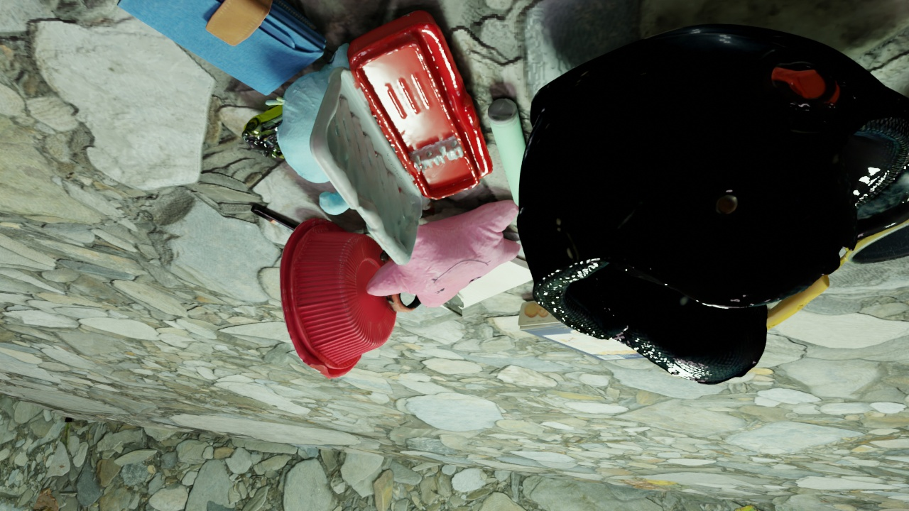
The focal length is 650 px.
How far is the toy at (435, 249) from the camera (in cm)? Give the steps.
Edges: (370, 294), (513, 202)
Physical span ≈ 19.5 cm
Span in the image = √((513 - 370)² + (294 - 202)²) = 170 px
Depth = focal length × physical span / span in the image = 650 × 19.5 / 170 = 74.6 cm
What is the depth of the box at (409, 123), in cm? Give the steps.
Edges: (353, 39), (453, 195)
Physical span ≈ 15.6 cm
Span in the image = √((453 - 353)² + (195 - 39)²) = 185 px
Depth = focal length × physical span / span in the image = 650 × 15.6 / 185 = 54.8 cm
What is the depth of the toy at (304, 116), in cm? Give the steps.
Edges: (341, 45), (340, 214)
Physical span ≈ 14.7 cm
Span in the image = √((341 - 340)² + (214 - 45)²) = 169 px
Depth = focal length × physical span / span in the image = 650 × 14.7 / 169 = 56.5 cm
